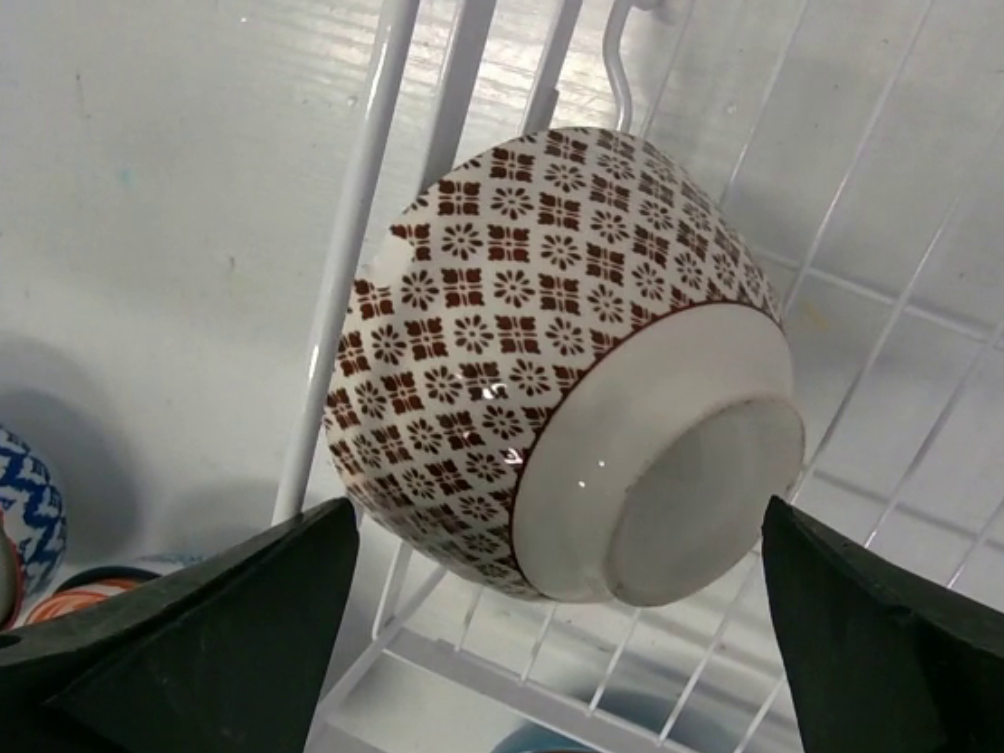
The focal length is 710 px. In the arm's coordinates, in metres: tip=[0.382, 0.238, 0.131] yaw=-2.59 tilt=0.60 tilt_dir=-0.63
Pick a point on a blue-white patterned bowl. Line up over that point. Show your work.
Blue-white patterned bowl: pixel (17, 511)
Spot straight below the gripper: (554, 519)
Gap right in the image ~ -0.250 m
Gap up in the image ~ -0.057 m
Image right, in the arm's axes = (cos(yaw), sin(yaw)) = (cos(-2.59), sin(-2.59)) = (-0.852, -0.524)
Image up, in the arm's axes = (-sin(yaw), cos(yaw)) = (0.524, -0.852)
Move = gap right * image right + gap up * image up = -0.250 * (-0.852, -0.524) + (-0.057) * (0.524, -0.852) = (0.183, 0.180) m
New position = tip + move = (0.382, 0.238) + (0.183, 0.180) = (0.565, 0.418) m
Distance to move = sqrt(0.183**2 + 0.180**2) = 0.257 m
Lined up before the move (within 0.02 m)? 0.257 >= 0.02, so no
